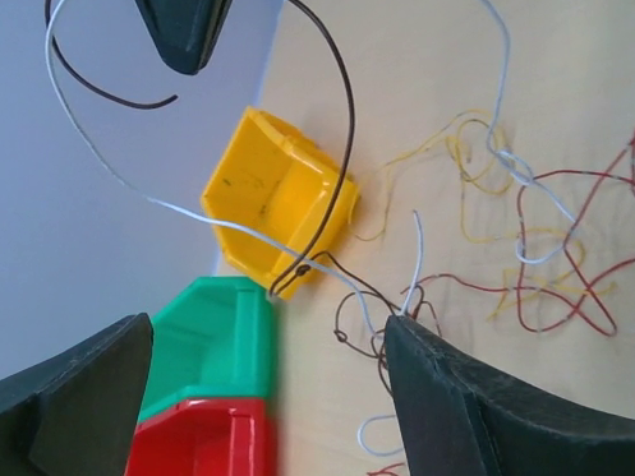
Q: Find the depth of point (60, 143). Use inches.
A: 22.4 inches
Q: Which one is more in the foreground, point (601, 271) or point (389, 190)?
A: point (601, 271)
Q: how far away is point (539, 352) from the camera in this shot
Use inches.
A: 10.7 inches
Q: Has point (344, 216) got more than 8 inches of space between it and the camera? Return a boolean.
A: true
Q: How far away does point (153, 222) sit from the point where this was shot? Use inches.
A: 24.6 inches
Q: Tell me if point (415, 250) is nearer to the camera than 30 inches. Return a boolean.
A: true
